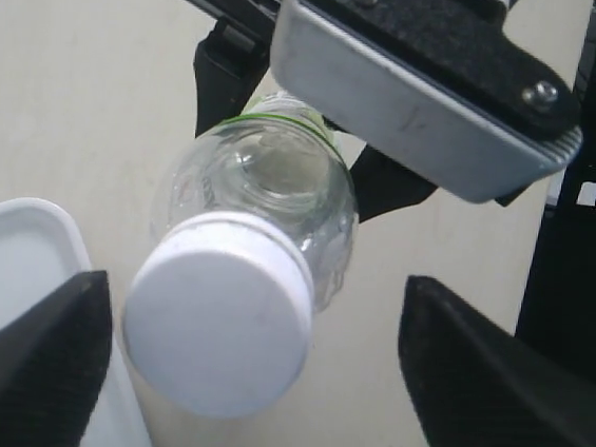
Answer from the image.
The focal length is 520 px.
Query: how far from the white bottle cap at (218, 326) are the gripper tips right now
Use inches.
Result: around 0.8 inches
